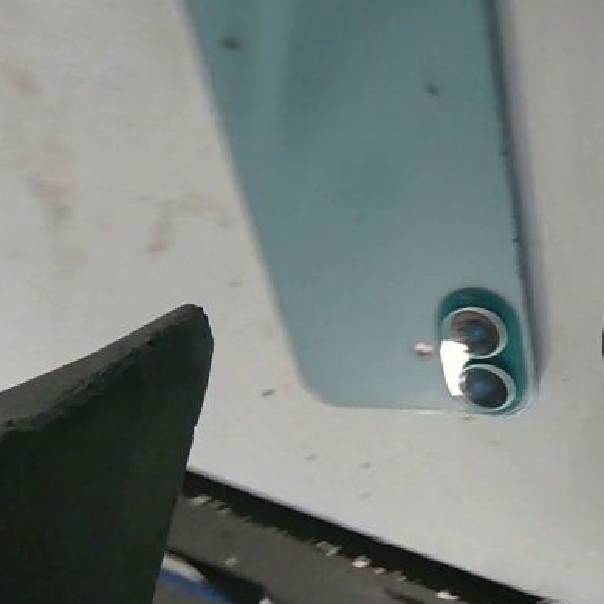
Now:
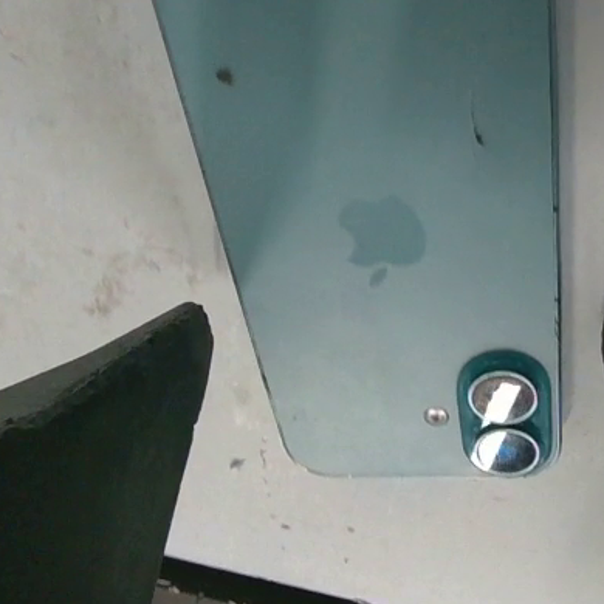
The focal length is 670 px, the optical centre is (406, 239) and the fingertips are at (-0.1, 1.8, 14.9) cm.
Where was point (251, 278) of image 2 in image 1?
[264, 221]
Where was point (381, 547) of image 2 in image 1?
[392, 482]
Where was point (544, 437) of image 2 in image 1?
[517, 374]
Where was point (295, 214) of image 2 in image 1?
[292, 162]
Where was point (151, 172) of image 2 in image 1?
[191, 129]
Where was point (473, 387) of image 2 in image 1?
[448, 323]
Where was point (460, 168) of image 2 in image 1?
[420, 117]
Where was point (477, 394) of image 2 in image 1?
[453, 329]
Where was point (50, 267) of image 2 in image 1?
[118, 211]
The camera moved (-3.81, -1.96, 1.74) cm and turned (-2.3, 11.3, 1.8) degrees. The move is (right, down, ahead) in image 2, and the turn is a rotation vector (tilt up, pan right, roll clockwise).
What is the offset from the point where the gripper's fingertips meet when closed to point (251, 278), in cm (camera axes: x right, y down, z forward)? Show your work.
Match in image 1: (264, 221)
Lens distortion: small
With the camera's turn undone = (264, 221) rotated by (2.3, -11.3, -1.8) degrees = (117, 199)
Disparity in x = 117 - 251 = -134 px
Pixels from centre = 117 - 406 = -289 px
Depth = (focal length × move right - pixels from centre × move ahead) / disparity = (670 × (-3.81) - (-289) × 1.74) / (-134) = (-2552.7 - (-502.86)) / (-134) = -2049.84 / (-134) = 15.3 cm
Right of the camera = (x - centre x) × depth / focal length = (251 - 406) × 15.3 / 670 = -3.5 cm
Down from the camera = (y - centre y) × depth / focal length = (278 - 239) × 15.3 / 670 = 0.9 cm
From the fingertips = (right, down, depth) - fingertips = (-3.5, 0.9, 15.3) - (-0.1, 1.8, 14.9) = (-3.4, -0.9, 0.4) cm
Would the fingertips close on that exact spot? maybe
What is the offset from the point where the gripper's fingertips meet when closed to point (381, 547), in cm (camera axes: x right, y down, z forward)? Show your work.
Match in image 1: (392, 482)
Lens distortion: small
With the camera's turn undone = (392, 482) rotated by (2.3, -11.3, -1.8) degrees = (266, 459)
Disparity in x = 266 - 381 = -115 px
Pixels from centre = 266 - 406 = -140 px
Depth = (focal length × move right - pixels from centre × move ahead) / disparity = (670 × (-3.81) - (-140) × 1.74) / (-115) = (-2552.7 - (-243.6)) / (-115) = -2309.1 / (-115) = 20.1 cm
Right of the camera = (x - centre x) × depth / focal length = (381 - 406) × 20.1 / 670 = -0.8 cm
Down from the camera = (y - centre y) × depth / focal length = (547 - 239) × 20.1 / 670 = 9.2 cm
From the fingertips = (right, down, depth) - fingertips = (-0.8, 9.2, 20.1) - (-0.1, 1.8, 14.9) = (-0.7, 7.4, 5.2) cm
Would the fingertips close on that exact spot? no
